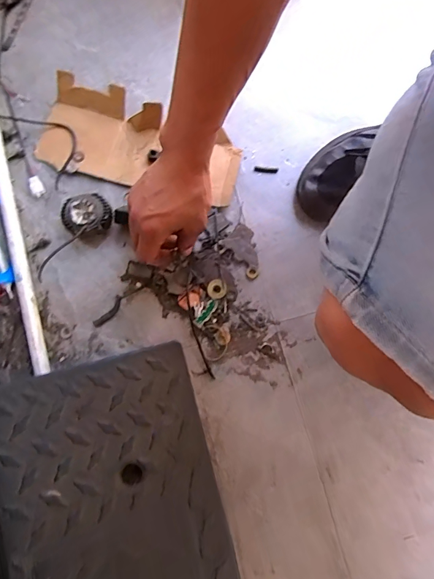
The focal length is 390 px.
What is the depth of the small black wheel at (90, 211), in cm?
55.2
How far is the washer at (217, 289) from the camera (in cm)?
55.4
